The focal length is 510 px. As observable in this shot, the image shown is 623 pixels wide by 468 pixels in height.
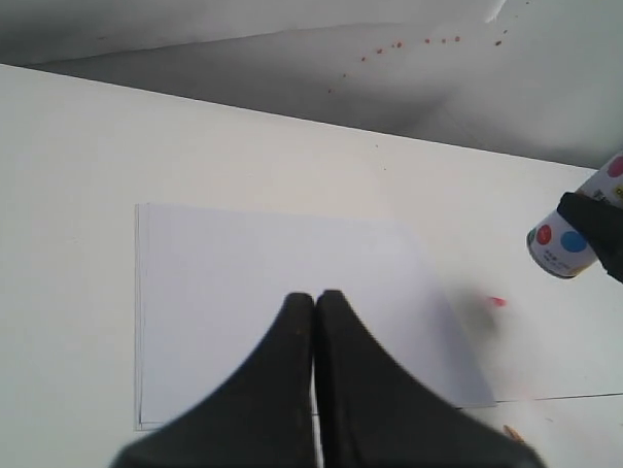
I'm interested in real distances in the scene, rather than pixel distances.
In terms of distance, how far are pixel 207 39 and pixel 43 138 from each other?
0.873 feet

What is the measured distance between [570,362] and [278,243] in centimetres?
32.2

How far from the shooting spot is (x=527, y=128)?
35.49 inches

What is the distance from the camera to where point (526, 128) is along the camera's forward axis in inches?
35.46

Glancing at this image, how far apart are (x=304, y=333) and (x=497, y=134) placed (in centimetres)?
89.1

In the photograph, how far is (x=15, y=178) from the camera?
436 mm

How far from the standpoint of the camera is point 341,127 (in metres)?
0.69

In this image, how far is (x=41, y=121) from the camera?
19.39 inches

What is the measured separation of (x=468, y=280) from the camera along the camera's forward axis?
559 millimetres

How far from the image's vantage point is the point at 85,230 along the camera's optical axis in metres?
0.43

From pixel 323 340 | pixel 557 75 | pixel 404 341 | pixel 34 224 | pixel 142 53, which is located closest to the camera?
pixel 323 340

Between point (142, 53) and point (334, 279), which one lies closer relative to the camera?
point (334, 279)

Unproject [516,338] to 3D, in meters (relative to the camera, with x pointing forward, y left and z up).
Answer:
(0.524, -0.208, -0.106)

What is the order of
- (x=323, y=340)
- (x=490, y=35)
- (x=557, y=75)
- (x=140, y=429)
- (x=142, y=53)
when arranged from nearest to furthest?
1. (x=323, y=340)
2. (x=140, y=429)
3. (x=142, y=53)
4. (x=490, y=35)
5. (x=557, y=75)

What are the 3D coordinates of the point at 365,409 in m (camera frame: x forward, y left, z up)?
(0.069, -0.007, -0.023)

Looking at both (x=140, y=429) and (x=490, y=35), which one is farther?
(x=490, y=35)

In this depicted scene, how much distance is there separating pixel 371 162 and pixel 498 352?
27.8 cm

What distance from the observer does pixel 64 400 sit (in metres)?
0.34

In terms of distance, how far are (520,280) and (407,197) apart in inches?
6.38

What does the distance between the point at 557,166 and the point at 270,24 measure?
0.53 metres

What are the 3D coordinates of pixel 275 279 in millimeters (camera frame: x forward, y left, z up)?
(467, 33, -42)

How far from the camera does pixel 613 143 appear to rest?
98.4 cm

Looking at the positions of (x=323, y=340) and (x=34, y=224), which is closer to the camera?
(x=323, y=340)
